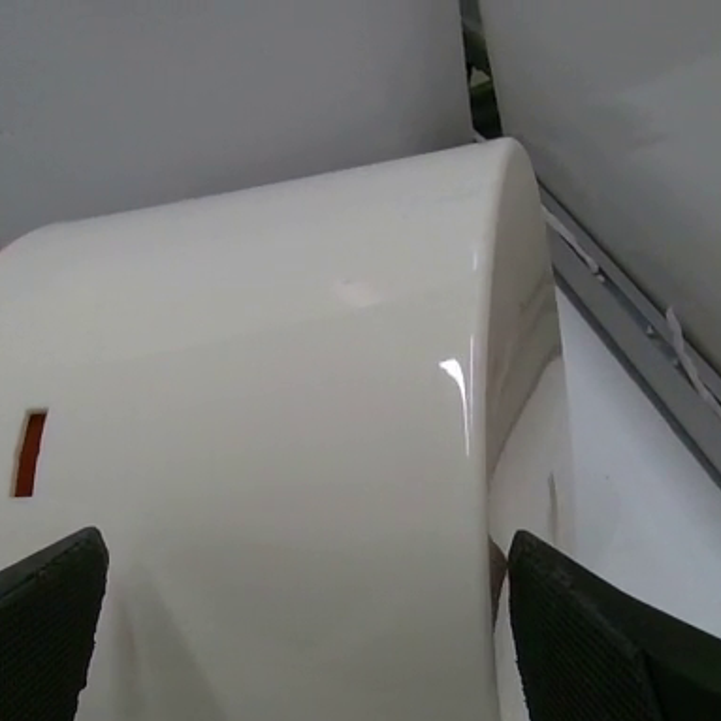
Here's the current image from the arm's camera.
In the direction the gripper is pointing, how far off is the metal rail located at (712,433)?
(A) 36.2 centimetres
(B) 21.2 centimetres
B

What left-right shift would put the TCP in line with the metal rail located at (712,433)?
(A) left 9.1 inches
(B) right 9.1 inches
B

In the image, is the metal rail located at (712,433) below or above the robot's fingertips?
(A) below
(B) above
B

